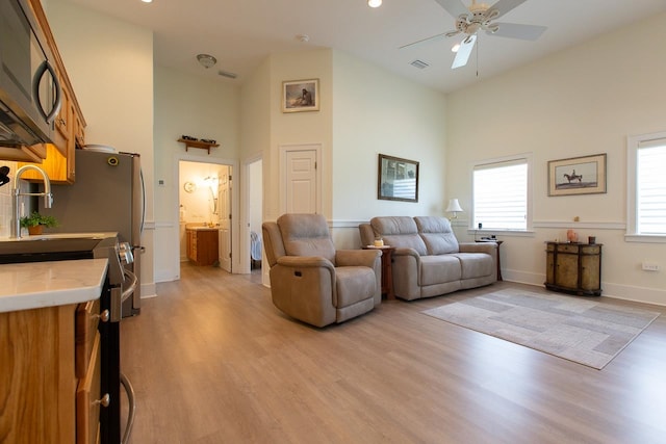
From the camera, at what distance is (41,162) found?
1799 millimetres

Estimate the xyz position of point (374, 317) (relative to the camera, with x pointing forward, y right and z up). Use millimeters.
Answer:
(3107, 431, -1004)

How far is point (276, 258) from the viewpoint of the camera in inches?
123

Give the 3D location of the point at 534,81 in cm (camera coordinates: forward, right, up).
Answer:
(462, 314, 219)

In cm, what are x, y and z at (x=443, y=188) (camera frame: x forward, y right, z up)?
(589, 220, 66)

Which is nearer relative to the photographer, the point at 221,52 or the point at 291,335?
the point at 291,335

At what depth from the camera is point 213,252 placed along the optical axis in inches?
251

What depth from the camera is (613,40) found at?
3877 millimetres

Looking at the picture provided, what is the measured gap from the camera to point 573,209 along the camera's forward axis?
168 inches

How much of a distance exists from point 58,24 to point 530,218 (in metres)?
6.67

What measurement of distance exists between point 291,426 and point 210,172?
6701mm

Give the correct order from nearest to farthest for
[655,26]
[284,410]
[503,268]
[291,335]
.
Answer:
1. [284,410]
2. [291,335]
3. [655,26]
4. [503,268]

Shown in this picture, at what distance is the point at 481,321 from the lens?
2941mm

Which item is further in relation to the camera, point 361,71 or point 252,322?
point 361,71

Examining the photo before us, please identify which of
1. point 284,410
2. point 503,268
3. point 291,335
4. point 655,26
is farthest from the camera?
point 503,268

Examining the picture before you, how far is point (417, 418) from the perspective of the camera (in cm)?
154

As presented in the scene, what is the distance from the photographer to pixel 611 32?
388 cm

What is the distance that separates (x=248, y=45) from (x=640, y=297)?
611cm

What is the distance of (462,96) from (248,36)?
3978 mm

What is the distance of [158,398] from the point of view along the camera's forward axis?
1.71 metres

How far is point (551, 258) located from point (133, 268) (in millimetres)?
5357

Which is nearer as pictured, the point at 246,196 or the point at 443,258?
the point at 443,258

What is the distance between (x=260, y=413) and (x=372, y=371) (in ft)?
2.54
